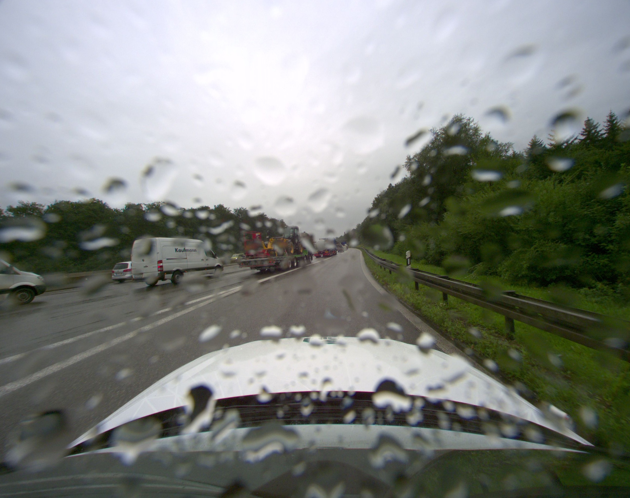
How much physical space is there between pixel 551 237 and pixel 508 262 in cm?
175

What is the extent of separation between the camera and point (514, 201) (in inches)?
388

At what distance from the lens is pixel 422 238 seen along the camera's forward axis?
21.8 m

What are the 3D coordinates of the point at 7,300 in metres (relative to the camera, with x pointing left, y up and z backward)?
(12.53, -2.11, -9.47)

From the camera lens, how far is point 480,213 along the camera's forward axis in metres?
10.7

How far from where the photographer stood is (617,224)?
6.50 m

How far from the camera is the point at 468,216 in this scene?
11.5 m

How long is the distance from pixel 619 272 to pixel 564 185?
5013 mm

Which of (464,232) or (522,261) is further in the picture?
(464,232)

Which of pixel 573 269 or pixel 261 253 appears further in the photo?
pixel 261 253

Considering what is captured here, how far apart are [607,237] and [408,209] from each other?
22962mm

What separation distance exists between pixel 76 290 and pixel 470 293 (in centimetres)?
2443

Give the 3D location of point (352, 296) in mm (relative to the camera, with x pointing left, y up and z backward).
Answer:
(-1026, -1485, -7268)

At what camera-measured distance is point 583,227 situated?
8.04 meters

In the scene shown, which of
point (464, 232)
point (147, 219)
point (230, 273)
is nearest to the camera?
point (464, 232)

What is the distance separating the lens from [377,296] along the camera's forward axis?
727 cm

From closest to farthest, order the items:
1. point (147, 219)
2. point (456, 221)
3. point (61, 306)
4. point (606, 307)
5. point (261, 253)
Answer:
point (606, 307) < point (61, 306) < point (456, 221) < point (261, 253) < point (147, 219)

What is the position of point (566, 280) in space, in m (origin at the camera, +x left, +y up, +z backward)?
(-8.43, -1.10, -8.03)

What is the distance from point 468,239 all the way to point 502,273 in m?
4.08

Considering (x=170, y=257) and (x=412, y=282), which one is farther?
(x=170, y=257)

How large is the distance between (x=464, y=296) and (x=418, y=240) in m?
19.1

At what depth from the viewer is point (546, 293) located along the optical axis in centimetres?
683

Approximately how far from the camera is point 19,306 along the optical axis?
32.1ft
